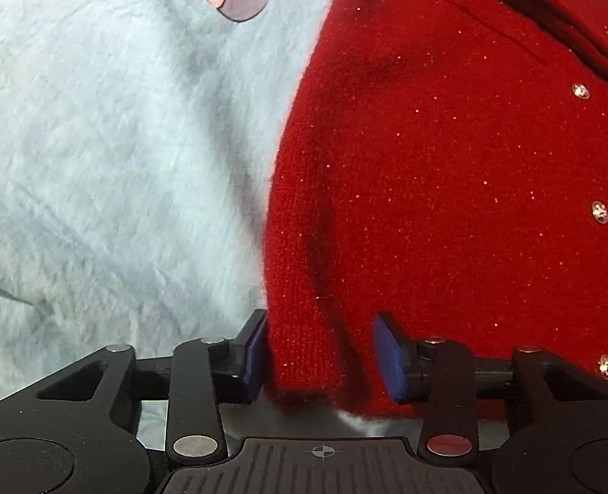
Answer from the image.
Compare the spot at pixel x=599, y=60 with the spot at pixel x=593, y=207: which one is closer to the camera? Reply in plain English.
The spot at pixel x=593, y=207 is closer.
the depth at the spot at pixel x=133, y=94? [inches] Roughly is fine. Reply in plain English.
It's about 7 in away.
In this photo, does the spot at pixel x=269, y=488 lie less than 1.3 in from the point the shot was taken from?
No.
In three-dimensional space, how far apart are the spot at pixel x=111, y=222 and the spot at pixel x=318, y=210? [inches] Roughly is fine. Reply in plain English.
3 in
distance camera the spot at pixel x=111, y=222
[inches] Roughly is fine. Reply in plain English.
That's 6 in.
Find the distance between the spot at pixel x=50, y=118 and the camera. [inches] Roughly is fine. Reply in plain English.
I'd estimate 6 in.
